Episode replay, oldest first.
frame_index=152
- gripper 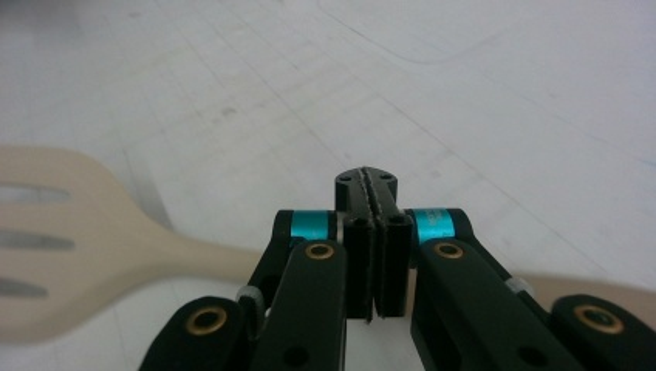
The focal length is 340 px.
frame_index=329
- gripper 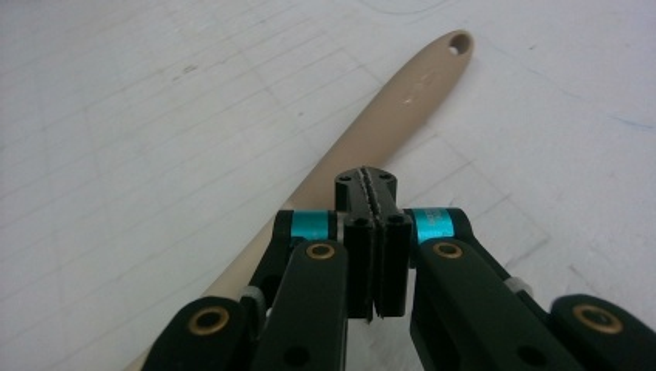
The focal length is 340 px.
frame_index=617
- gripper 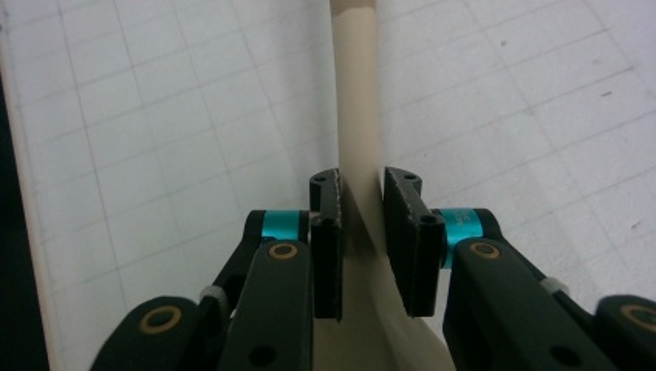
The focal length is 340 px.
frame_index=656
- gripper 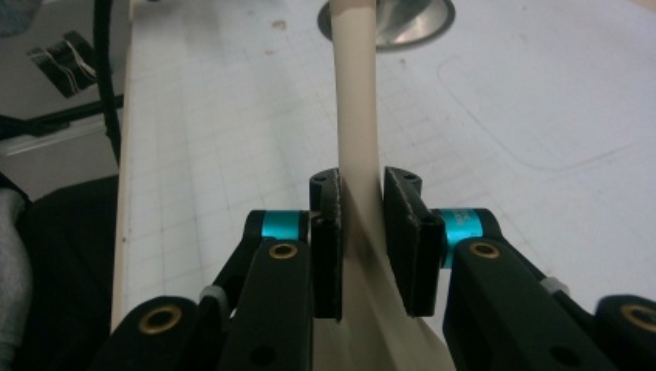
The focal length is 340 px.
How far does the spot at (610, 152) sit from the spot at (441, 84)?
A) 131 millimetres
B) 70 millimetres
A)
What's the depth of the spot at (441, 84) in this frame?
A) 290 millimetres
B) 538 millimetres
A)
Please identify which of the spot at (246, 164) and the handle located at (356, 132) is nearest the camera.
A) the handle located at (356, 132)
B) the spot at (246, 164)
A)
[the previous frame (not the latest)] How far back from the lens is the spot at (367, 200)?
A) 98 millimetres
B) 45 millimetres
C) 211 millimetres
A)
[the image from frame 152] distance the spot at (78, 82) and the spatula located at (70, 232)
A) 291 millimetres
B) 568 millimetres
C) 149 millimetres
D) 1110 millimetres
C)
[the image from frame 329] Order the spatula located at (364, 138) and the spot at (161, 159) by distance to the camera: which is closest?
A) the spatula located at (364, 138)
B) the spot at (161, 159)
A)
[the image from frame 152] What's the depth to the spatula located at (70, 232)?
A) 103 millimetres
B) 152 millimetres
B)
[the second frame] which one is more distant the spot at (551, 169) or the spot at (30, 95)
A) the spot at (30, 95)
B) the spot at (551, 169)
A)
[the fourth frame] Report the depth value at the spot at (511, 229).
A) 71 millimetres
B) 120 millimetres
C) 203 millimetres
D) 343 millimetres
C)
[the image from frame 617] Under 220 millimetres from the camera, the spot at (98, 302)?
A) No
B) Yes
B)
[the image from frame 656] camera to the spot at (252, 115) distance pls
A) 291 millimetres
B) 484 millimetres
A)
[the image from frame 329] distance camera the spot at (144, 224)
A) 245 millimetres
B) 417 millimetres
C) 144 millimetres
C)
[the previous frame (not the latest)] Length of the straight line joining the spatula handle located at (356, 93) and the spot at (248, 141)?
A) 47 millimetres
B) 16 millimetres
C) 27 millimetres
A)
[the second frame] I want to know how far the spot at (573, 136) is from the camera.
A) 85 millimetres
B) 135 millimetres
B)
